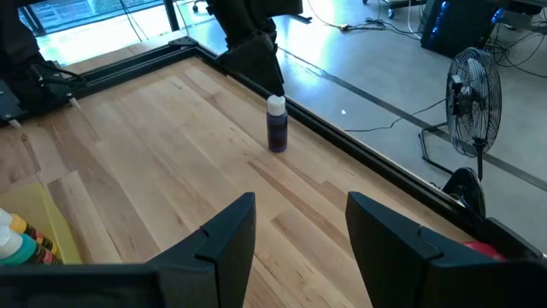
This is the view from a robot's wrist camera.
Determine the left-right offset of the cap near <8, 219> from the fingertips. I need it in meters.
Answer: 0.297 m to the left to line up with the cap near <8, 219>.
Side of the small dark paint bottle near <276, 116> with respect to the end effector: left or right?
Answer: The answer is left.
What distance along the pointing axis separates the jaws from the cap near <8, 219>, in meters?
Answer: 0.150 m more.
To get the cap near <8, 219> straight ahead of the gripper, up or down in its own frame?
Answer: To aim directly at the cap near <8, 219>, the end effector must shift, in its own frame, down.
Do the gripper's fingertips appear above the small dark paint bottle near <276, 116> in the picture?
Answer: No.
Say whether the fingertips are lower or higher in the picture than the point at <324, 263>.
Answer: In the picture, the fingertips appear higher than the point at <324, 263>.
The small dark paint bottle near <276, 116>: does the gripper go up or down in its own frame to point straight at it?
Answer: For pointing at the small dark paint bottle near <276, 116>, the required vertical shift in the gripper's frame is down.
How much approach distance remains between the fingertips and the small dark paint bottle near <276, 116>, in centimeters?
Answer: It's 32.7 cm.
